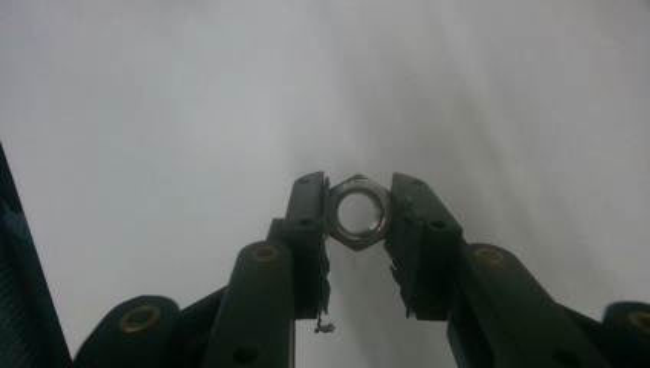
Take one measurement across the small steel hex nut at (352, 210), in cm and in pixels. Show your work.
Real span ≈ 2.1 cm
Edges: (328, 198), (388, 228)
Span in the image = √((388 − 328)² + (228 − 198)²) = 67 px
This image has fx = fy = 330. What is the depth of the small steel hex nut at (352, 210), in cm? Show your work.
Depth = focal length × real span ÷ span in the image = 330 × 2.1 ÷ 67 = 10.3 cm
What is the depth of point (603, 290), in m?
0.146
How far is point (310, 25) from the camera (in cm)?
15.8
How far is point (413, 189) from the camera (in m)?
0.095
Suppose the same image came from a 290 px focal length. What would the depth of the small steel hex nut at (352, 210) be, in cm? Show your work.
Depth = focal length × real span ÷ span in the image = 290 × 2.1 ÷ 67 = 9.1 cm
